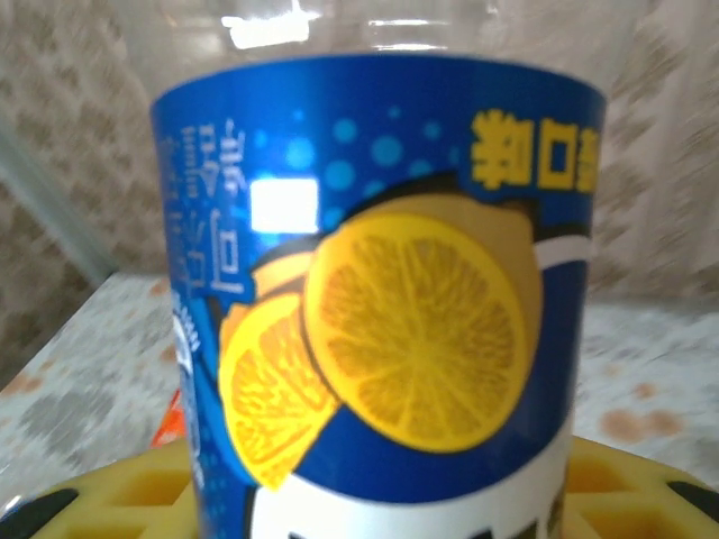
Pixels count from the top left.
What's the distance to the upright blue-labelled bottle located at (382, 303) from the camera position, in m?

Approximately 0.047 meters

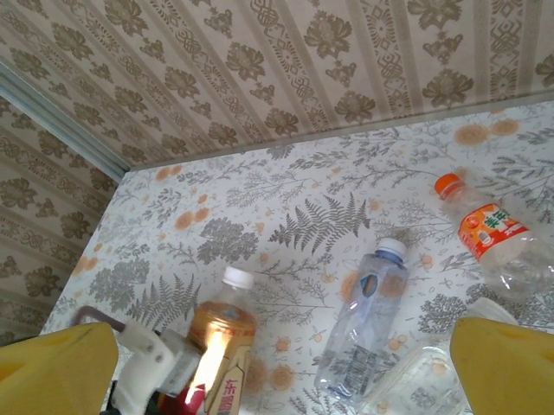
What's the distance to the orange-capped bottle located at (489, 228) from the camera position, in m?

Approximately 0.334 meters

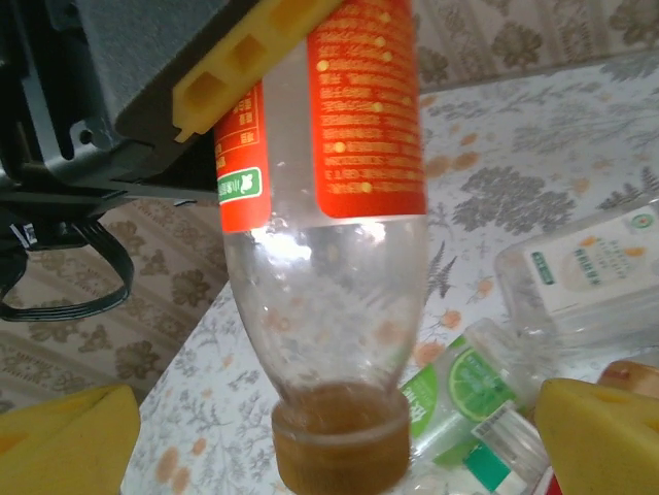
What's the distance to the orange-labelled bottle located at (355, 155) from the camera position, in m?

Approximately 0.089 meters

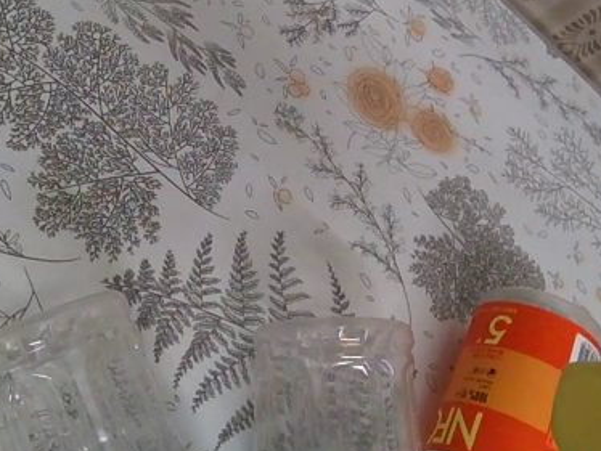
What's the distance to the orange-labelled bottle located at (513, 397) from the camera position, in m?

Approximately 0.280 meters

